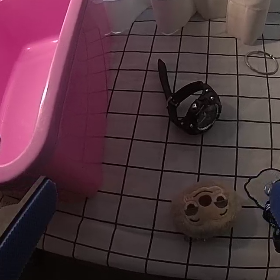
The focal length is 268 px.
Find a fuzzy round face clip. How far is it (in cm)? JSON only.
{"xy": [207, 207], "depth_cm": 26.6}
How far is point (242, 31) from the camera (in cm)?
40.3
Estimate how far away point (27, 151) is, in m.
0.158
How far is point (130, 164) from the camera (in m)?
0.343
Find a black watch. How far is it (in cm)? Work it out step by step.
Position in the image: (194, 107)
Edge pixels: (171, 122), (191, 82)
Apparent size = √((191 - 171)² + (122 - 82)²) = 45 px
Real size ≈ 5.8 cm
Distance = focal length × real size / apparent size = 268 × 5.8 / 45 = 34.5 cm
